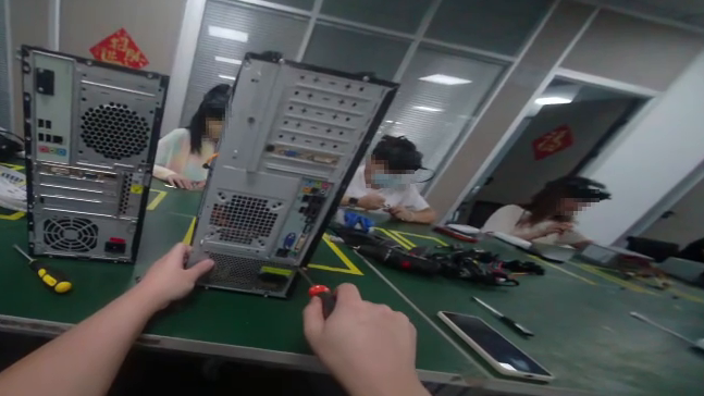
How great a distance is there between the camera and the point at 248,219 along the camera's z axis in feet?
1.538

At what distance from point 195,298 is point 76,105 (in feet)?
1.273

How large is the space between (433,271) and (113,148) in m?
0.765

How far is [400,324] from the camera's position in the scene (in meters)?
0.323

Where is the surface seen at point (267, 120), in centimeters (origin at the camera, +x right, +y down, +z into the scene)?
(-10.0, -12.2, 43.1)

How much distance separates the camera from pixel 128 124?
0.417 m

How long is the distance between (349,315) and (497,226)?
196.8 cm

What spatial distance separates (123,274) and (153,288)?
0.202m

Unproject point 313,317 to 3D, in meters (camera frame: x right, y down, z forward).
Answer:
(-0.032, 0.157, 0.338)

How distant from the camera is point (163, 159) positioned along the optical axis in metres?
1.406

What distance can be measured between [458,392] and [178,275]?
0.477 m

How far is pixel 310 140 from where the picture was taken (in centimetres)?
46.5

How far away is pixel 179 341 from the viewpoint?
0.337m

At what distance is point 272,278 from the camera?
0.520 m

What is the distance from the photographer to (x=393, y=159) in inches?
65.29

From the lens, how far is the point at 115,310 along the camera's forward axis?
10.76 inches

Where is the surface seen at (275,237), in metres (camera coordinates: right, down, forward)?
(-0.103, 0.071, 0.492)
